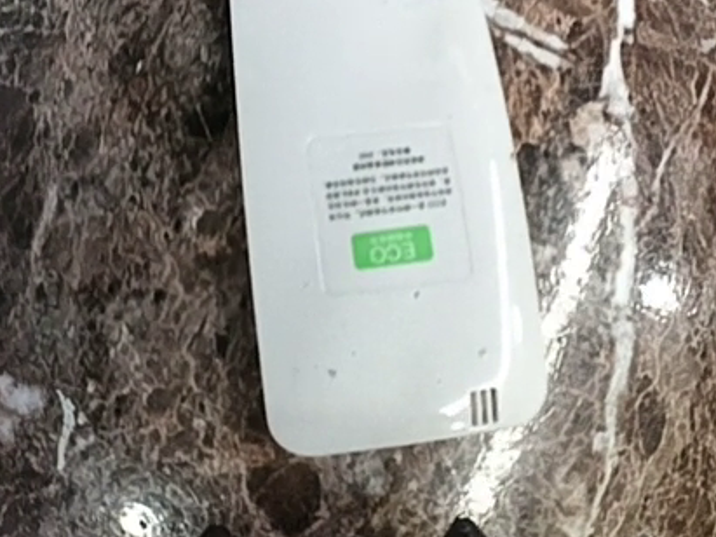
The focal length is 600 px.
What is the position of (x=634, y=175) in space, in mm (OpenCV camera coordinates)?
(68, -22, 134)

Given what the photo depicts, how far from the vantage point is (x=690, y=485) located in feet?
0.420

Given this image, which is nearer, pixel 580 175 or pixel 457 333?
pixel 457 333

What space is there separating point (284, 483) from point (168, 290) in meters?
0.049

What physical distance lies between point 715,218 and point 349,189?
0.097m

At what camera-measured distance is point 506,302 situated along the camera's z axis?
11.1 centimetres

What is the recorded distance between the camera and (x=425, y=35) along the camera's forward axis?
11.5 cm

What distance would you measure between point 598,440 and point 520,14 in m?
0.104

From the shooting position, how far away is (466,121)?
114mm

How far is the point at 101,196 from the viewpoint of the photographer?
125 millimetres

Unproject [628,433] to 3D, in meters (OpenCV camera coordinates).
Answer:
(0.064, 0.039, 0.128)

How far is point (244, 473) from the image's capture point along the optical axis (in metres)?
0.122

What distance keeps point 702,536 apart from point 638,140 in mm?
103

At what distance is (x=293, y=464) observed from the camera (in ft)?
0.403

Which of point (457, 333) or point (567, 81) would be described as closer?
point (457, 333)

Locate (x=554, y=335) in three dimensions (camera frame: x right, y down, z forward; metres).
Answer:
(0.044, 0.015, 0.129)

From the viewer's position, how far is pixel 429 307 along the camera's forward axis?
0.110m

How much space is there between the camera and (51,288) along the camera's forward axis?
0.402ft

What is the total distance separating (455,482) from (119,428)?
74 mm

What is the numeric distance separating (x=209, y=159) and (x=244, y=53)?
0.085 feet
